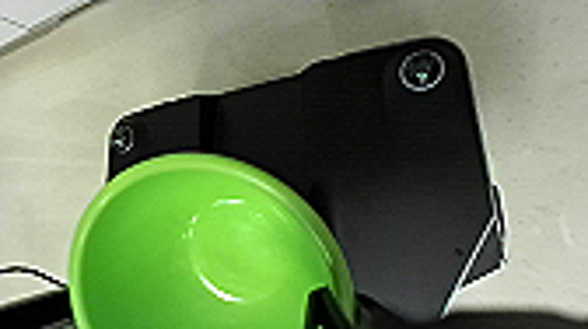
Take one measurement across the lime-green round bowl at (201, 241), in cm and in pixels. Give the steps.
True span ≈ 12.7 cm
Edge pixels: (75, 241), (330, 241)
Span in pixels = 330 - 75 = 255 px
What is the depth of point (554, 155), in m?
0.588
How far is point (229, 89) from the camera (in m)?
0.866
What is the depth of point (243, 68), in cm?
85.3
